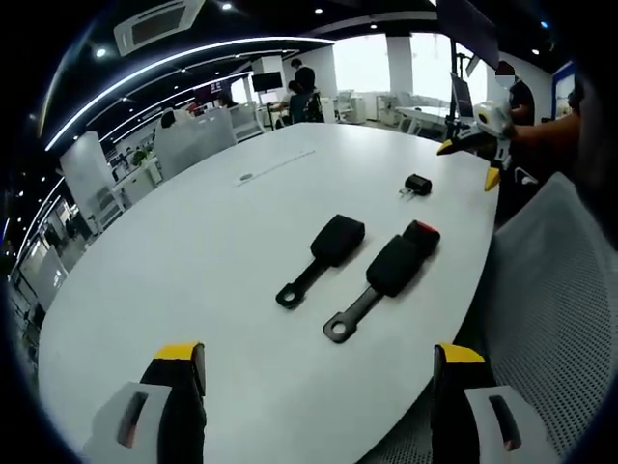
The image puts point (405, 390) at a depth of 0.152 m.
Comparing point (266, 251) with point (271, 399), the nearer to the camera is point (271, 399).
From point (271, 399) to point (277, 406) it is 0.010 m.
